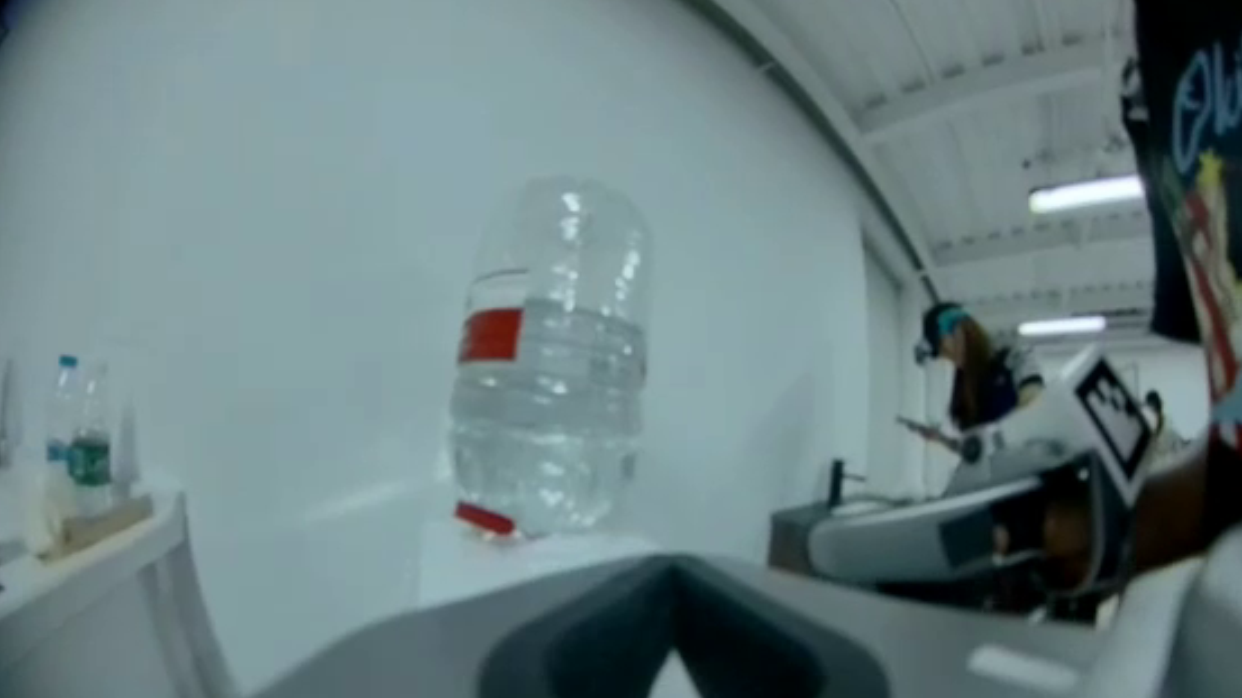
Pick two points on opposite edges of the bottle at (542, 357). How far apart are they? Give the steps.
Physical size ≈ 21.9 cm
Edge pixels: (458, 354), (644, 362)
Size in the image = √((644 - 458)² + (362 - 354)²) = 186 px
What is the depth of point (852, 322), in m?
1.78
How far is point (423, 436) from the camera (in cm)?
47.4
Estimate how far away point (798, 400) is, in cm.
126.2
